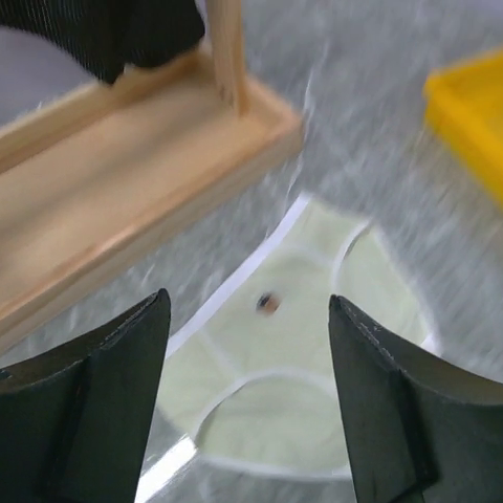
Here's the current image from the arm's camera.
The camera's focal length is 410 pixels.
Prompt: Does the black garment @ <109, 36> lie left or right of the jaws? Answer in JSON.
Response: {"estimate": "left"}

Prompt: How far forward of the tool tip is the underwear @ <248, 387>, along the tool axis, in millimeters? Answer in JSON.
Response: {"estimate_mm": 74}

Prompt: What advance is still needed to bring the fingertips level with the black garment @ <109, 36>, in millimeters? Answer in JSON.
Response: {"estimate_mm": 359}

